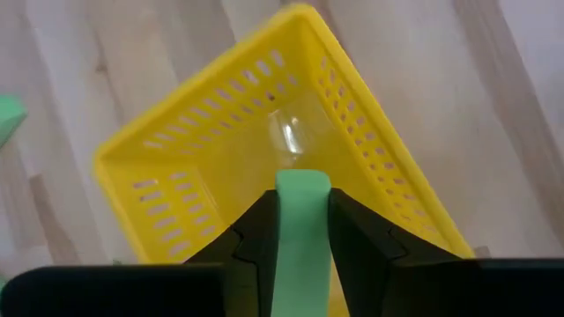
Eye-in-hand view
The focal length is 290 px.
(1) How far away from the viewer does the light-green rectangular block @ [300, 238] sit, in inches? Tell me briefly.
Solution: Approximately 4.0 in.
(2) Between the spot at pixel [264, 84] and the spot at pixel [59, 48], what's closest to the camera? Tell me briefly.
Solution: The spot at pixel [264, 84] is closest.
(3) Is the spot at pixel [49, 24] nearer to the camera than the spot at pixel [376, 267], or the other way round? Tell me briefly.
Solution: I'd say the spot at pixel [376, 267].
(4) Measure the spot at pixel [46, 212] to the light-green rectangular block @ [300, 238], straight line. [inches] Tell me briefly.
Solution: 7.8 in or so.
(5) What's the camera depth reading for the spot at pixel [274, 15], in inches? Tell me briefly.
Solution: It's roughly 6.4 in from the lens.
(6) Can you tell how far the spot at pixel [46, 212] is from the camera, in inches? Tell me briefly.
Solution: I'd estimate 7.9 in.
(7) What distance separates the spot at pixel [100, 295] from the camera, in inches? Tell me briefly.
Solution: I'd estimate 1.3 in.
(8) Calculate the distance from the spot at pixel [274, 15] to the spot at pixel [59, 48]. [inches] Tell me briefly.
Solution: My estimate is 6.0 in.
